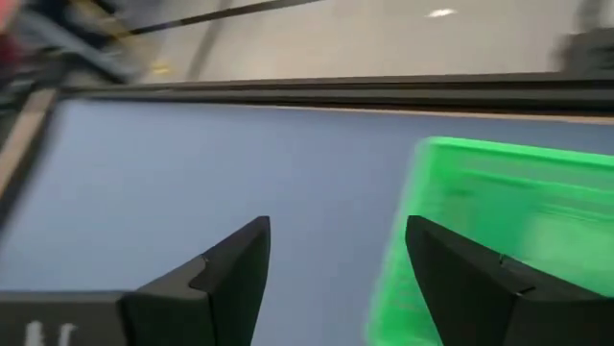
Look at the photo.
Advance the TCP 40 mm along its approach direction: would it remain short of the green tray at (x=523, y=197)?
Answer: yes
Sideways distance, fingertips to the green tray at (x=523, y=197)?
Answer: Something like 106 mm right.
